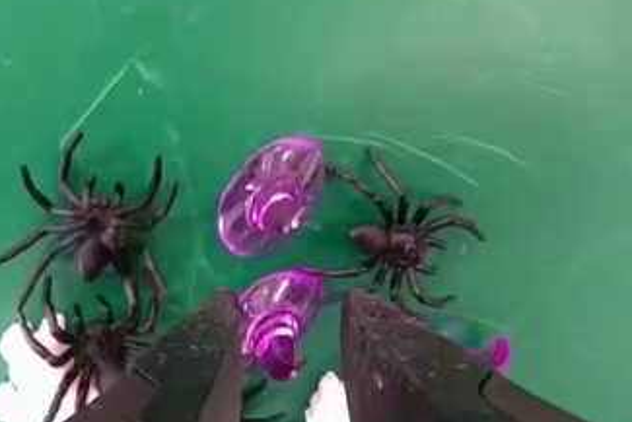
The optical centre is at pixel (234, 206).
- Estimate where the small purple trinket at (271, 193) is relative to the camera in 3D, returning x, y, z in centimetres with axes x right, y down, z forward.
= (0.7, -0.2, 11.5)
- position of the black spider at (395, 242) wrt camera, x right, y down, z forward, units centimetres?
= (3.0, 0.7, 11.9)
